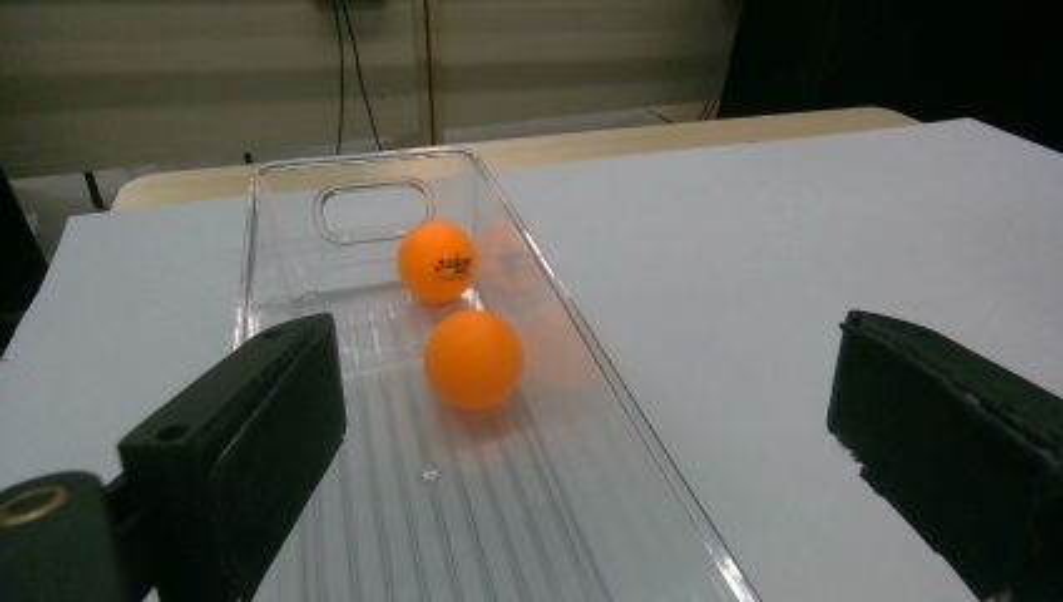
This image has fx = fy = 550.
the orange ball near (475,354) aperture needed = 3.8cm
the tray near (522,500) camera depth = 20.3cm
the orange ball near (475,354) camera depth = 20.7cm
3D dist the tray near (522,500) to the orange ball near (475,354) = 5.7cm
